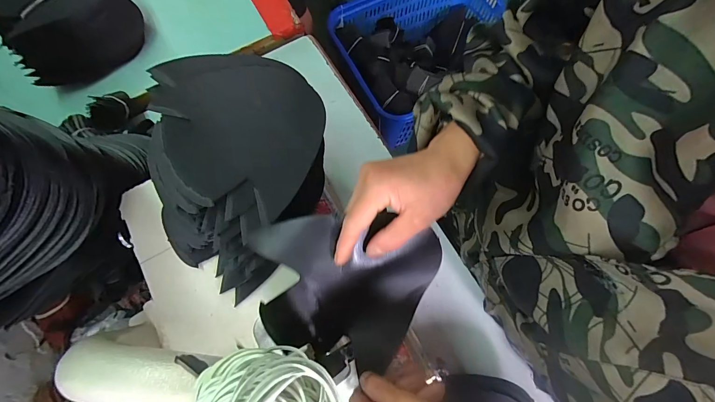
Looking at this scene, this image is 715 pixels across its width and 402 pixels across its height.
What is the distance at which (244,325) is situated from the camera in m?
0.345

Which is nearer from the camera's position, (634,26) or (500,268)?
(634,26)

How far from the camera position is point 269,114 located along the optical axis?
0.365m

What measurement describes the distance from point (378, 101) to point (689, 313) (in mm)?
964

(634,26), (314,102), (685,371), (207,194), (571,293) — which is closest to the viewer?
(685,371)

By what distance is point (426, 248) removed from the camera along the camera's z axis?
1.097ft

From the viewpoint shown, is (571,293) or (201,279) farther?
(201,279)

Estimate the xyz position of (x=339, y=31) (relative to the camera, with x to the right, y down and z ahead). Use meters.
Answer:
(-0.063, -0.594, 1.176)

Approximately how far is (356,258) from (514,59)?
23.8cm

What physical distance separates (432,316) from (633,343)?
0.281 meters

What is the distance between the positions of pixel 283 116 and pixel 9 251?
10.29 inches

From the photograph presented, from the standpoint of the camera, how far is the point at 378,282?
331 millimetres

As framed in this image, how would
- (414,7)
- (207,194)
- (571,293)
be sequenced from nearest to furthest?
(571,293)
(207,194)
(414,7)

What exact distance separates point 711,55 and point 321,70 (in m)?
0.527

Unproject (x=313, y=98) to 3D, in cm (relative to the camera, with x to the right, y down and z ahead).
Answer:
(-5.0, -11.5, 37.7)

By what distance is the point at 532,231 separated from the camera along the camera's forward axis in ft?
0.947

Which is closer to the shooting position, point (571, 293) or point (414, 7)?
point (571, 293)

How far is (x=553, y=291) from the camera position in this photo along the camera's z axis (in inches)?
11.08

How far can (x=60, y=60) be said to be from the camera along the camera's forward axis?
0.552m

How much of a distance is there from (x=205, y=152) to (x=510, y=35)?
1.048 ft

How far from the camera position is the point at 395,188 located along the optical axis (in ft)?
0.860

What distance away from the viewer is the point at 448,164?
0.276 m

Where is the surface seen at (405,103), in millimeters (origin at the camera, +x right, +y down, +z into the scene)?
(156, -319, 1093)
